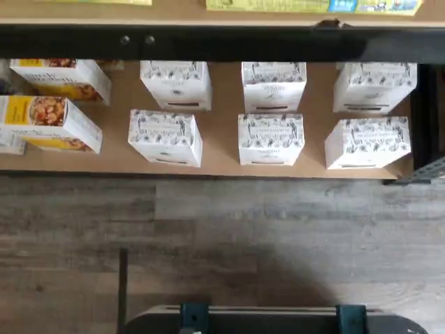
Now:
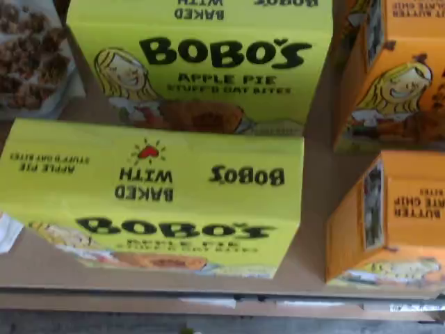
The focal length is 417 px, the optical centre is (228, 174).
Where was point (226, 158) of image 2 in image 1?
out of view
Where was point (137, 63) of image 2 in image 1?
out of view
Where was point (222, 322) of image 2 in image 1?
[190, 185]
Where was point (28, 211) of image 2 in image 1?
out of view
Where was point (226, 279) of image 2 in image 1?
[103, 9]
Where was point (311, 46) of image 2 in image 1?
out of view
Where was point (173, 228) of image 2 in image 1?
out of view
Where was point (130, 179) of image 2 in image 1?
out of view
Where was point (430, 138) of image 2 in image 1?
out of view
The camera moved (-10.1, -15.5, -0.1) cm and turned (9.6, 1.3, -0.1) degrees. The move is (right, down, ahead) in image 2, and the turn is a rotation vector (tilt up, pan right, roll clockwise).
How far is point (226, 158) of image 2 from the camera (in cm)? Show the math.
In image 1: out of view, so can't triangulate
Estimated depth ~ 21.1 cm
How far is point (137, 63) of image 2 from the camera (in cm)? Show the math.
In image 1: out of view, so can't triangulate
Estimated depth ~ 27.3 cm
